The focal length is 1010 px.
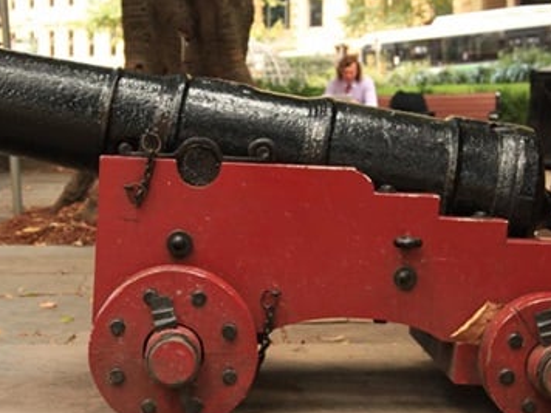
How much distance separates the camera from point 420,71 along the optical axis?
31624 mm

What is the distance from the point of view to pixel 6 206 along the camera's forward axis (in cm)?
1097

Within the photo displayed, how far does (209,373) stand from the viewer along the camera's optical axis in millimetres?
3274

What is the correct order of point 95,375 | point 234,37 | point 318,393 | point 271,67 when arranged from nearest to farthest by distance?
point 95,375
point 318,393
point 234,37
point 271,67

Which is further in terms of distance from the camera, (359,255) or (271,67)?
(271,67)

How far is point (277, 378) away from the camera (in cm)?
410

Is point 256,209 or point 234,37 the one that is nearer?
point 256,209

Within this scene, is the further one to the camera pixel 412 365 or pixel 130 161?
pixel 412 365

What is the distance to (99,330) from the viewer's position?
10.5 feet

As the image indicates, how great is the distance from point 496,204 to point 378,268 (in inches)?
18.7

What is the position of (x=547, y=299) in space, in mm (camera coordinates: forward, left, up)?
(3333, -875, -301)

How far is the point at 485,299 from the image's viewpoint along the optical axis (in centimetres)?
339

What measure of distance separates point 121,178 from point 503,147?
1302 millimetres

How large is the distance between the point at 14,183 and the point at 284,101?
7.02m

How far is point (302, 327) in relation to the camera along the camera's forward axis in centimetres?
532

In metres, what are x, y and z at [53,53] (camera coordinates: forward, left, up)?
(65.08, 14.43, 9.98)

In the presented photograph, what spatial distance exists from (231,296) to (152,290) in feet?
0.83

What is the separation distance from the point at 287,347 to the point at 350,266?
142 cm

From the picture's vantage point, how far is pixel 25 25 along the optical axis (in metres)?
70.2

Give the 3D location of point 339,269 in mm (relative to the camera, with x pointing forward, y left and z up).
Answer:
(3359, -211, -210)

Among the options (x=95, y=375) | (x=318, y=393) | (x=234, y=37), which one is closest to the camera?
(x=95, y=375)

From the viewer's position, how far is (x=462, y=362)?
3477mm

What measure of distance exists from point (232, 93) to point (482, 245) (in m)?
0.98
